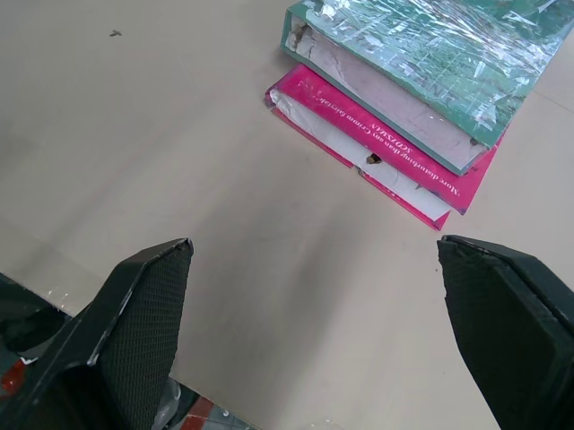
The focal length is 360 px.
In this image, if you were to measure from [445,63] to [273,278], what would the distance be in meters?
0.18

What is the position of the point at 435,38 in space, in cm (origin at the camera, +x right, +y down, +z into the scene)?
(10.5, -12.3, 23.8)

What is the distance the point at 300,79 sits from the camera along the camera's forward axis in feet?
0.80

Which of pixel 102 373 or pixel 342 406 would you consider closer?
pixel 102 373

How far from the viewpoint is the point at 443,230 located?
0.803ft

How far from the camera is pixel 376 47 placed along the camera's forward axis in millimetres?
221

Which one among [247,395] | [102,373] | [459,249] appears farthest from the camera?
[247,395]

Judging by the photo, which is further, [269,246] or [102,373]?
[269,246]

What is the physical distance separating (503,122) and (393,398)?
0.18 metres

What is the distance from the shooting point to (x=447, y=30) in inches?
9.61

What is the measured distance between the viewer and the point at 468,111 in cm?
21.3

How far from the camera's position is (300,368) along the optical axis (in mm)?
181

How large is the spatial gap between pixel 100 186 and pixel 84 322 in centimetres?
15.8

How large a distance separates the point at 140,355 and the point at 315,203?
171 millimetres

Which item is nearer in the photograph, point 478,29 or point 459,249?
point 459,249

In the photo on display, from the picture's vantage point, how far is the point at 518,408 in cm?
6.4

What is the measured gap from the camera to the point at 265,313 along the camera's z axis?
0.619 feet

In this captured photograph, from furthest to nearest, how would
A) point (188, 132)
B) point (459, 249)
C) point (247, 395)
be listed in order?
point (188, 132) > point (247, 395) > point (459, 249)

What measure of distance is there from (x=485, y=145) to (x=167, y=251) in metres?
0.20

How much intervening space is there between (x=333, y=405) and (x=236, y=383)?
5.0 centimetres

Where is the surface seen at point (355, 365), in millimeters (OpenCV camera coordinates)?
(39, 80, 187)

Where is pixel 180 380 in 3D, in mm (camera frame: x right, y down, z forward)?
(-50, 81, 171)

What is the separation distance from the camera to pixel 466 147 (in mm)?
216
